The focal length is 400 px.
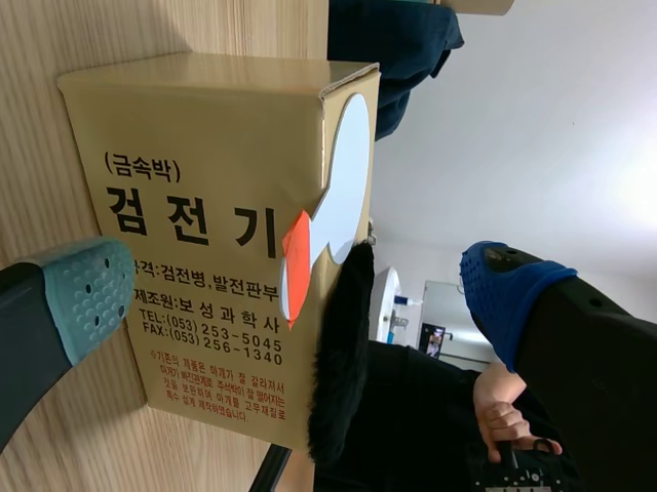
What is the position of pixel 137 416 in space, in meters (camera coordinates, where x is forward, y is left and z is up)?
(0.212, 0.106, -0.093)

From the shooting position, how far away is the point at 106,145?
14.7 cm

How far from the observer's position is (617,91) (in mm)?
1084

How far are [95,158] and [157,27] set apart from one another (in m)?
0.079

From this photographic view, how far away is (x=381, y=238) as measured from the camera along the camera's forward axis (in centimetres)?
247.3

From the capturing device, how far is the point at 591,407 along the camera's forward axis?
0.072m

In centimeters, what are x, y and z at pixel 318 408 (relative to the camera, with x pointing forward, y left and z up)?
(17.1, 0.7, -7.0)

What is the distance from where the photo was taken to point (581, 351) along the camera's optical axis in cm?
7.4

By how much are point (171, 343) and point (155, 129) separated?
101mm

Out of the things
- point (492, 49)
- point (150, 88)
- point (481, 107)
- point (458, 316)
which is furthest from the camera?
point (458, 316)

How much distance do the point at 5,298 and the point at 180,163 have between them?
0.079 m

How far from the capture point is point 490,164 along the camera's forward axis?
5.048 feet

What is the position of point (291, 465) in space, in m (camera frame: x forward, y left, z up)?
(0.534, 0.059, -0.298)

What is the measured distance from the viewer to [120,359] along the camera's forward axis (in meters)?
0.195

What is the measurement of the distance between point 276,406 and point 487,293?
0.123 metres

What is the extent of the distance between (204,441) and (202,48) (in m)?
0.264

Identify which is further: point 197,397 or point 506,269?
point 197,397

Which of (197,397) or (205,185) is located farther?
(197,397)

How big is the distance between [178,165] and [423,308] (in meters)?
2.423

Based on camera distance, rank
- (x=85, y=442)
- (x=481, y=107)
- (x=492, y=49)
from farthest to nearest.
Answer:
(x=481, y=107) → (x=492, y=49) → (x=85, y=442)

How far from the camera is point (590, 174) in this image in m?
1.445

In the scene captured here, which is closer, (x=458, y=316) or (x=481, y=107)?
(x=481, y=107)

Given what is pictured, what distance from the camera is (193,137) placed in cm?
13.5
